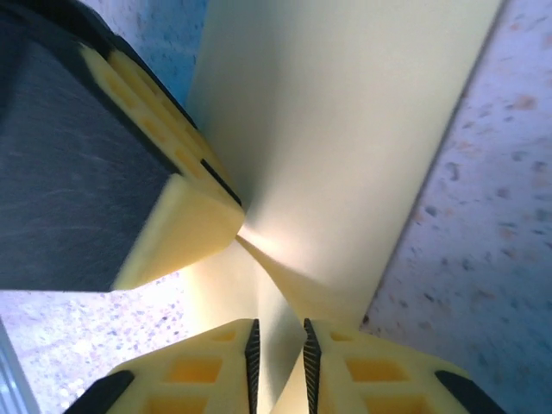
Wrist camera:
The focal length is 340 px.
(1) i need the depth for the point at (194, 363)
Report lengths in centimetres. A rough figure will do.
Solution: Somewhere near 7 cm.
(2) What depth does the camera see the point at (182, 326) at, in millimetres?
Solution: Depth: 144 mm.
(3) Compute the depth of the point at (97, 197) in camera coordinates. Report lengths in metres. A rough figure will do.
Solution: The depth is 0.07 m.
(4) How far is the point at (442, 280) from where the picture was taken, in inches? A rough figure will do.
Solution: Somewhere near 3 in.
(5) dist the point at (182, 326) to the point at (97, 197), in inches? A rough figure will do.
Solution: roughly 4 in
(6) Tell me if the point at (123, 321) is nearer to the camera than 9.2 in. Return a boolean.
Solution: true
